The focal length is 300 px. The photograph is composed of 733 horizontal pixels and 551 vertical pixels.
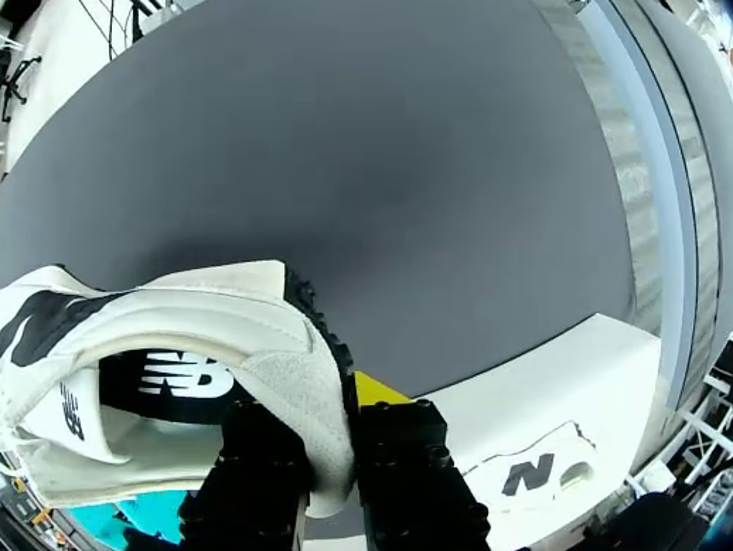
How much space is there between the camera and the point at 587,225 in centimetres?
34.7

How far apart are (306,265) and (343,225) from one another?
63 millimetres

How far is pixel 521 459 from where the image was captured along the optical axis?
366 millimetres

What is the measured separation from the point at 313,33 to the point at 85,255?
0.495m

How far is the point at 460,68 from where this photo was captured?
313 mm

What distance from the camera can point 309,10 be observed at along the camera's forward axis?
29.2 centimetres

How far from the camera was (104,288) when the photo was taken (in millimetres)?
335

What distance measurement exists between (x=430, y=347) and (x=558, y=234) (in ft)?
0.762

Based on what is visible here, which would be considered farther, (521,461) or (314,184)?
(521,461)

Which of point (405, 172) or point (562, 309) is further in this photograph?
point (562, 309)

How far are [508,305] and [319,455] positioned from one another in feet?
1.119

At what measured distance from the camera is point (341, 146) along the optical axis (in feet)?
1.064

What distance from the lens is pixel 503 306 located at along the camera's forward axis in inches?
14.02

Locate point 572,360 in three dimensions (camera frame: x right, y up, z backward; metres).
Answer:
(0.321, -0.133, -0.369)

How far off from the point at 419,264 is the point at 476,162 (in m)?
0.145

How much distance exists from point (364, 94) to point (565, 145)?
29.4 centimetres

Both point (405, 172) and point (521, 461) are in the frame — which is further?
point (521, 461)

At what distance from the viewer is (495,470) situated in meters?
0.378

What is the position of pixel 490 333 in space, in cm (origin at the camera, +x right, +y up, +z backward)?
(16.1, -7.6, -36.0)

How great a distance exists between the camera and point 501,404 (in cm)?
37.3

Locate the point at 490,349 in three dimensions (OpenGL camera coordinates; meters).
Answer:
(0.164, -0.097, -0.363)
